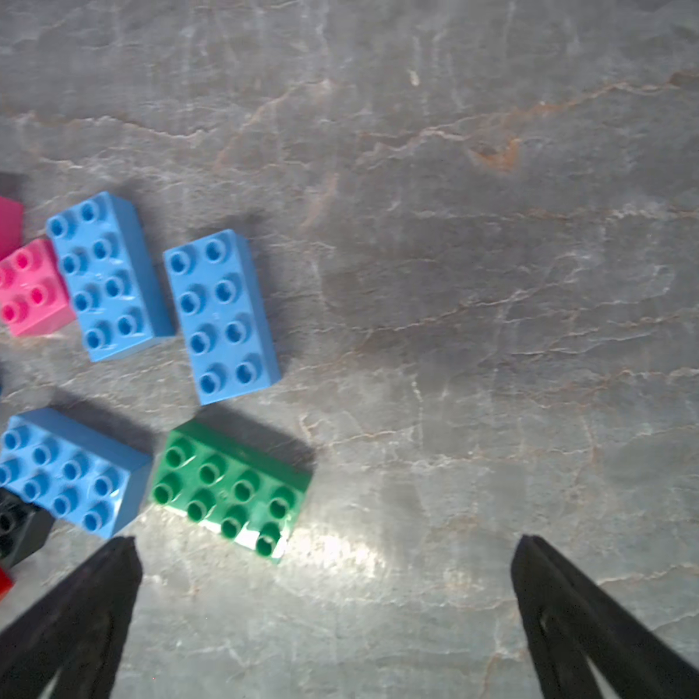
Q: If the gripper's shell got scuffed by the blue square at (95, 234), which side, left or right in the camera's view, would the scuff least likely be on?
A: right
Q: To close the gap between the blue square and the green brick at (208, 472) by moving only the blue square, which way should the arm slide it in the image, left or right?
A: right
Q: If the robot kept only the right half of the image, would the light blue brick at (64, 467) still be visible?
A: no
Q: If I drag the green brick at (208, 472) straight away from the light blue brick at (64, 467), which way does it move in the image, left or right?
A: right
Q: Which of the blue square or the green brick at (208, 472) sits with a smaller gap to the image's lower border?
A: the green brick
